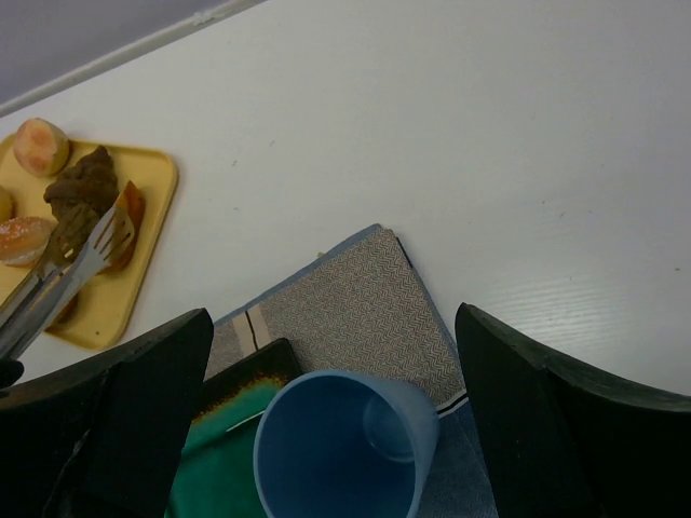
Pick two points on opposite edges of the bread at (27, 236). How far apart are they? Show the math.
True size ~ 5.4 cm
Edge pixels: (27, 217), (27, 266)
Size in pixels = 266 - 217 = 49 px
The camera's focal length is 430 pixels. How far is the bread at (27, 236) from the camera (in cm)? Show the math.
Depth = focal length * true size / size in pixels = 430 * 5.4 / 49 = 47.4 cm
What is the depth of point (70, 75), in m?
0.573
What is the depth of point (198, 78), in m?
0.480
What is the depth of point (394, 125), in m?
0.384
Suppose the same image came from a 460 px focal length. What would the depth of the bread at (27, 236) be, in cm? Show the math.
Depth = focal length * true size / size in pixels = 460 * 5.4 / 49 = 50.7 cm
